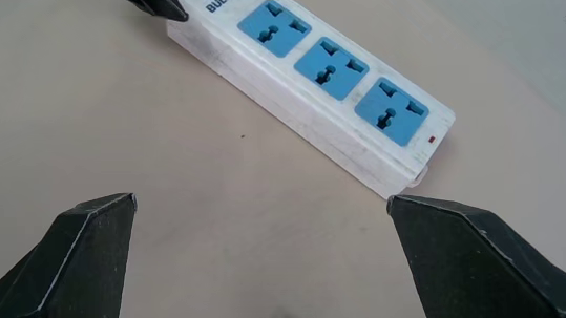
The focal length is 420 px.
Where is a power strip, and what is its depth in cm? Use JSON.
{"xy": [364, 114], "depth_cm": 22.4}
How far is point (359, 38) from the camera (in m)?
0.30
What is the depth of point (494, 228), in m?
0.07
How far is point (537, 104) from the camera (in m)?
0.30
